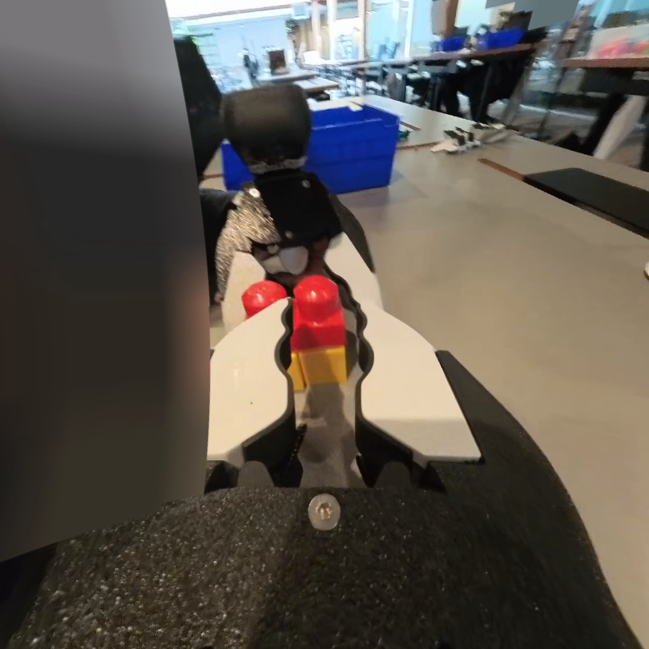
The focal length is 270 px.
Distance (the blue bin seen at [351, 147], the point at [600, 436]) ... 45.6 centimeters
depth reading for the point at [600, 436] ... 16.3 centimeters
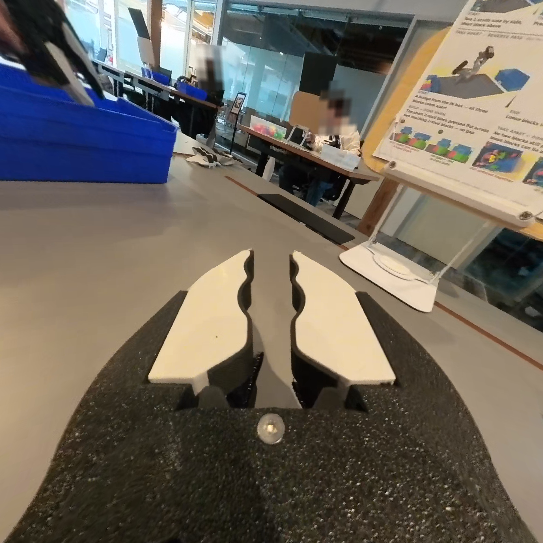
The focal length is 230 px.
Distance (the black mat seen at [305, 217], the point at [189, 100]) ... 312.4 centimeters
depth reading for the bin seen at [82, 147] ... 31.5 centimeters
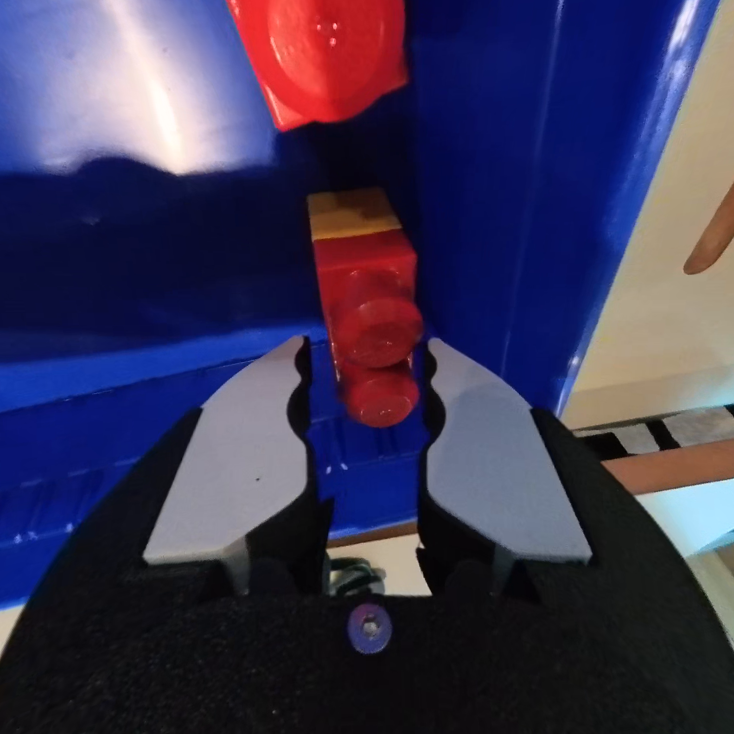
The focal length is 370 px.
Distance (the yellow block seen at [351, 215], the red block seen at [370, 306]) ... 4.7 centimeters
depth reading for the yellow block seen at [351, 215] ... 13.3 centimeters
